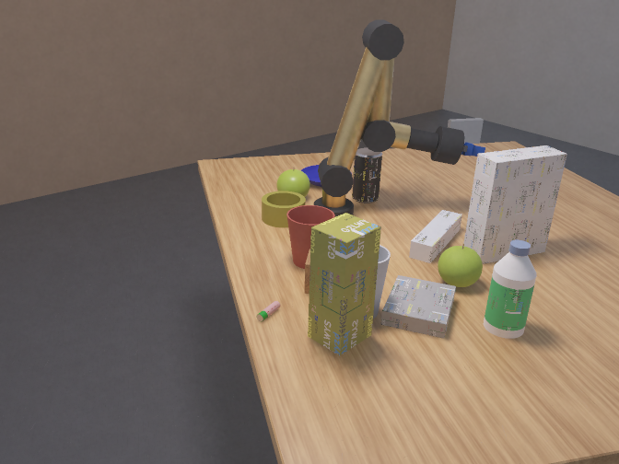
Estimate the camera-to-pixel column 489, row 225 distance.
115.5 cm

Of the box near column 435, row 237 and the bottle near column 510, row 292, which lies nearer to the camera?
the bottle

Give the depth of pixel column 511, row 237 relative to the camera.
119.3 cm

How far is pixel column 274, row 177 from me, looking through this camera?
160.0 cm

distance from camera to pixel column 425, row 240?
119.3 cm

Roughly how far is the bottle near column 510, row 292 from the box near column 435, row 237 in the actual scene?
29.4 cm

